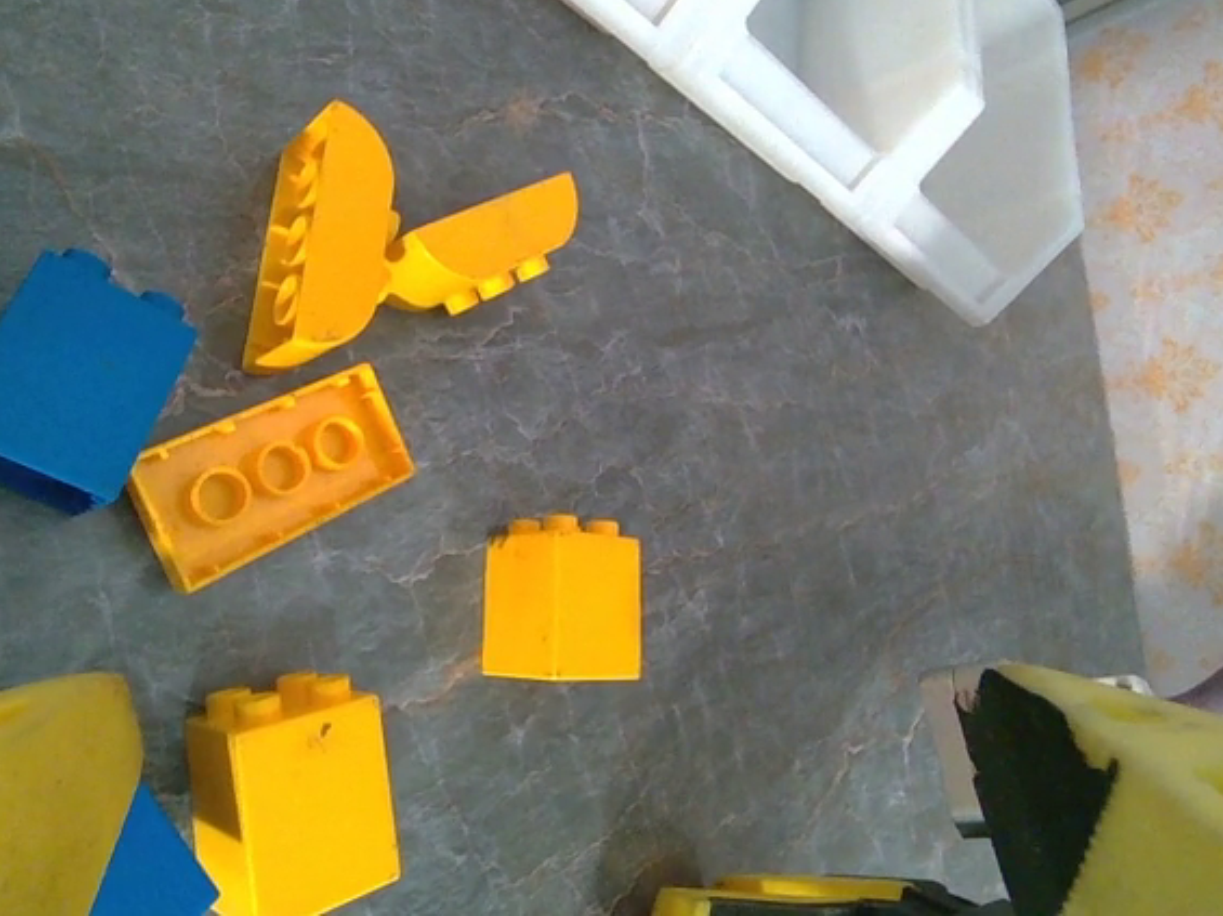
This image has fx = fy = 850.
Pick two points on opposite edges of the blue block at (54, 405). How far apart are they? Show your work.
True size ≈ 4.7 cm
Edges: (11, 489), (116, 287)
Size in the image = √((116 − 11)² + (489 − 287)²) = 228 px
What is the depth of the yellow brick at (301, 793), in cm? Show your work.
True size ≈ 4.1 cm
Edges: (193, 806), (389, 784)
Size in the image = √((389 − 193)² + (806 − 784)²) = 197 px
Depth = focal length × true size ÷ size in the image = 850 × 4.1 ÷ 197 = 17.7 cm
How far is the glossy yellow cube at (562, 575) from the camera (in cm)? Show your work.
True size ≈ 4.3 cm
Edges: (562, 516), (562, 681)
Size in the image = 681 − 516 = 165 px
Depth = focal length × true size ÷ size in the image = 850 × 4.3 ÷ 165 = 22.2 cm
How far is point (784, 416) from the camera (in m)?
0.36
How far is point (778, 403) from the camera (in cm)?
35.6
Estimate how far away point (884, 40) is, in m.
0.38
